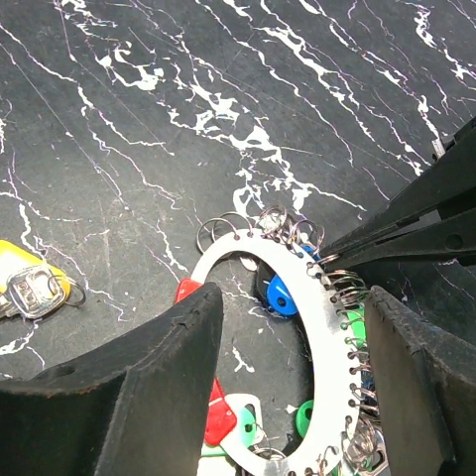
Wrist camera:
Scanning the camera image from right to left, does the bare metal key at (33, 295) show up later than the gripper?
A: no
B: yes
B: yes
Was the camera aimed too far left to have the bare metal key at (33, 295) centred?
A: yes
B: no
B: no
